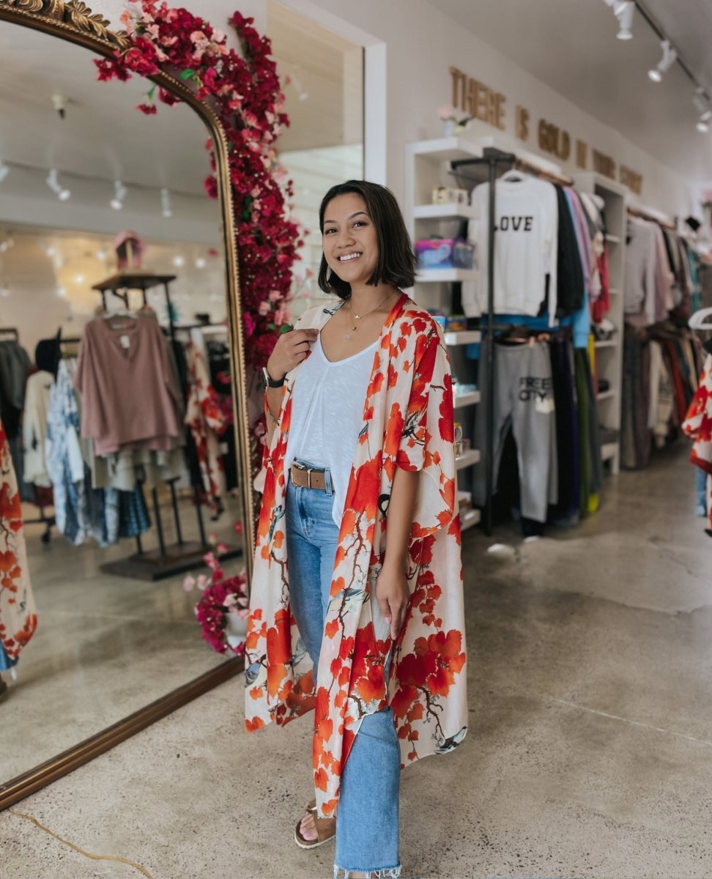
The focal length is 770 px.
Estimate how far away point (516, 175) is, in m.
4.438
